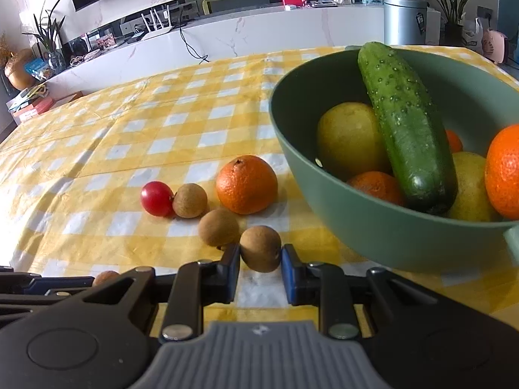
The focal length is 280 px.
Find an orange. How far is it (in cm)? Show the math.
Pixel: (245, 183)
Endpoints: (219, 199), (273, 171)
Span in pixels = √((273 - 219)² + (199 - 171)²) = 61 px
Physical span ≈ 4.3 cm
Distance from the camera = focal length · physical span / span in pixels = 280 · 4.3 / 61 = 19.7 cm
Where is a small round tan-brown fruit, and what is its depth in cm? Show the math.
Pixel: (260, 241)
Endpoints: (258, 271), (262, 225)
Span in pixels = √((262 - 258)² + (271 - 225)²) = 46 px
Physical span ≈ 2.3 cm
Distance from the camera = focal length · physical span / span in pixels = 280 · 2.3 / 46 = 14.0 cm
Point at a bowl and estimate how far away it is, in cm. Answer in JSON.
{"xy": [476, 105], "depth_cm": 18.3}
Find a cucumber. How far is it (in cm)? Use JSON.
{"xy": [413, 130], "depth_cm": 12.4}
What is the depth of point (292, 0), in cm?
145.4
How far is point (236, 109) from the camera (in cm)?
33.4
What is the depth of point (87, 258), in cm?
19.9
